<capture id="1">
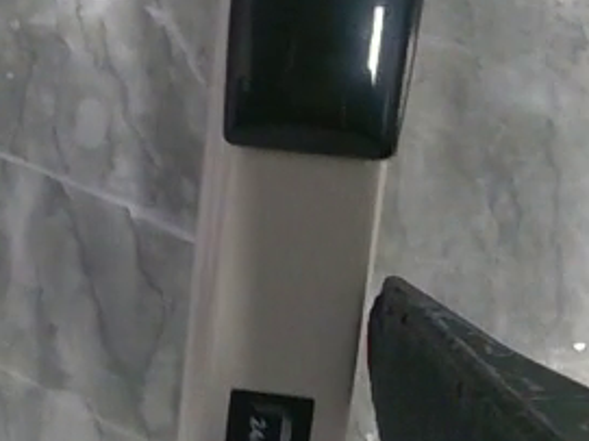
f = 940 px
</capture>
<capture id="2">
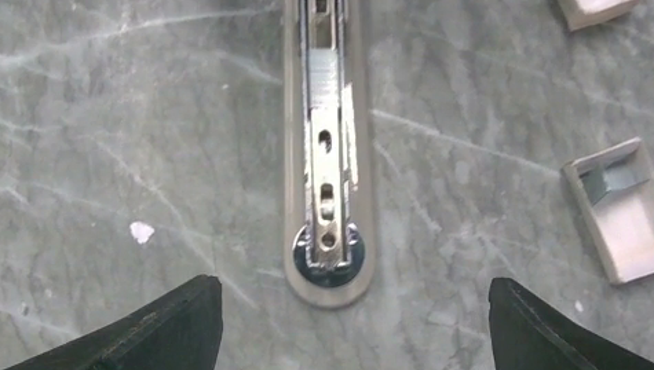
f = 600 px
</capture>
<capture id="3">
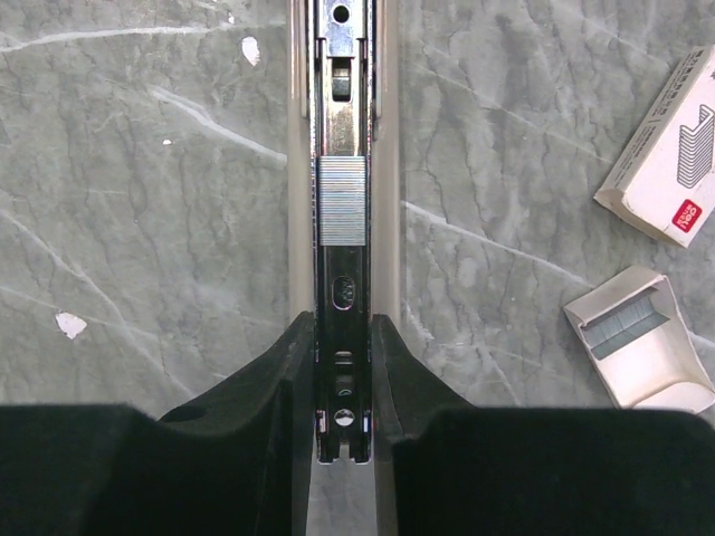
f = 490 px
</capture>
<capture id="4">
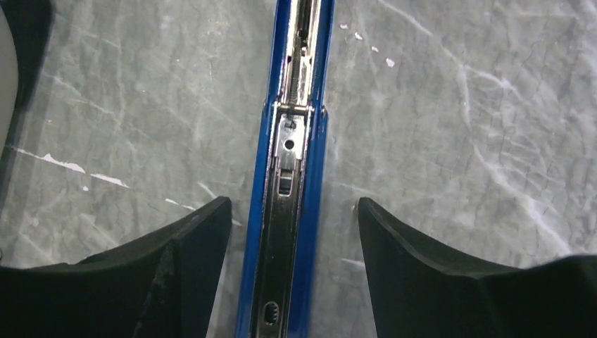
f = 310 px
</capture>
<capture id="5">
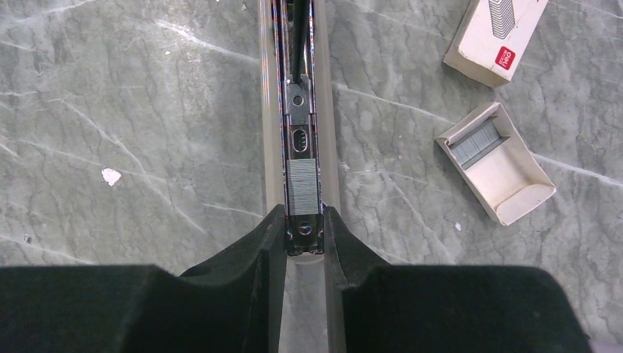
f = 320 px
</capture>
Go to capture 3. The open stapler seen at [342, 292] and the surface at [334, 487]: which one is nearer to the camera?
open stapler seen at [342, 292]

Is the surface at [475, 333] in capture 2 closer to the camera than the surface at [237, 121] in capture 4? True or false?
false

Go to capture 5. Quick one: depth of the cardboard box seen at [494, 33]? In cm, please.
14.4

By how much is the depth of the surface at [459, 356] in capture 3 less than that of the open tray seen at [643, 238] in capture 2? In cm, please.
5.5

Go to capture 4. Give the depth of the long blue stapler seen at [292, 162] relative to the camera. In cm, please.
14.4

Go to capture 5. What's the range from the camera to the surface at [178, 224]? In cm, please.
16.4

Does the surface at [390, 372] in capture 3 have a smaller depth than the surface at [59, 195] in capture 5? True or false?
true

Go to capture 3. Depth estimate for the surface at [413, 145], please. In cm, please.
15.5

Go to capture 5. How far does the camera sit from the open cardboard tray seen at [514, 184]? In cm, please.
16.2

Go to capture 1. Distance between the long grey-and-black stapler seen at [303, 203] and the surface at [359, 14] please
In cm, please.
2.9

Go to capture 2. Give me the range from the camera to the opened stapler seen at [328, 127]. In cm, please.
22.6

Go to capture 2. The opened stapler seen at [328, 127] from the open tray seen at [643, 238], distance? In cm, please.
13.2

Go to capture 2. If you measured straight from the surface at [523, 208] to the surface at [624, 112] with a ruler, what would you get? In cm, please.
6.3

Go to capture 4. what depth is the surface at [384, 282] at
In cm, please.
10.1

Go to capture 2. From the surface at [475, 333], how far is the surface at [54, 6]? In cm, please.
22.4

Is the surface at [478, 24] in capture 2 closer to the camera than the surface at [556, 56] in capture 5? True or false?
false

